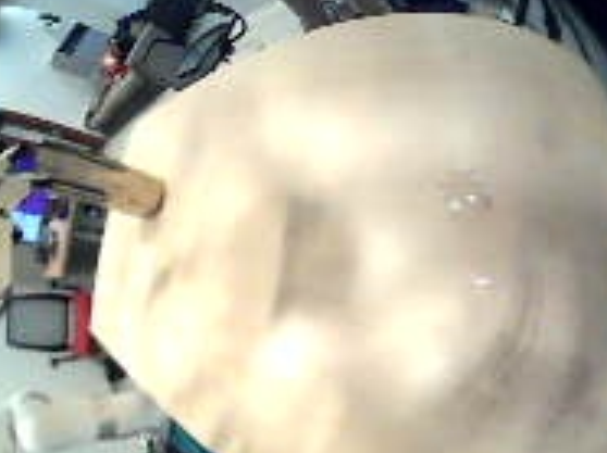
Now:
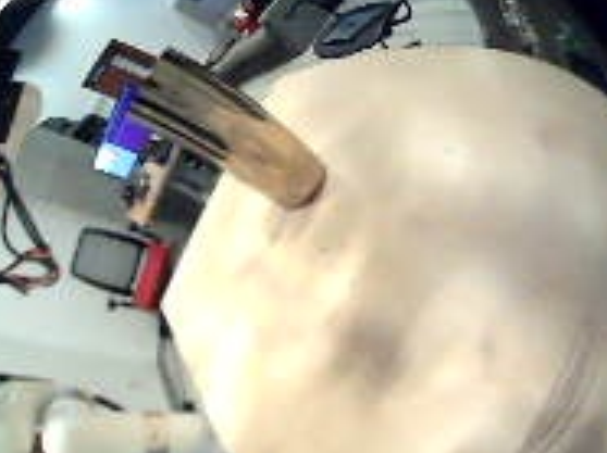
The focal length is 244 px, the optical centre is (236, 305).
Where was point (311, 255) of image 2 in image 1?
[170, 243]
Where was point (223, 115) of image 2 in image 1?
[94, 174]
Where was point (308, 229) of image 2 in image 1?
[166, 227]
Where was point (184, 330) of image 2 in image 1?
[112, 337]
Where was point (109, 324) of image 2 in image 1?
[57, 385]
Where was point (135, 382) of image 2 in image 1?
hidden
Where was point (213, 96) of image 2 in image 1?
[82, 164]
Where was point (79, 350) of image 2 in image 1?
hidden
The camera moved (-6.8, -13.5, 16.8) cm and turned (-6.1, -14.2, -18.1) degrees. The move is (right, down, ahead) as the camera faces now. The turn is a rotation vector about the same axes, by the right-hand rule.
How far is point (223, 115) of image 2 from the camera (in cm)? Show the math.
Match in image 1: (94, 174)
Lens distortion: too large to triangulate
Depth by eye ≈ 24.9 cm
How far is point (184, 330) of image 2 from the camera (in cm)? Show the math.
Match in image 1: (112, 337)
Lens distortion: too large to triangulate
Depth by eye ≈ 58.9 cm
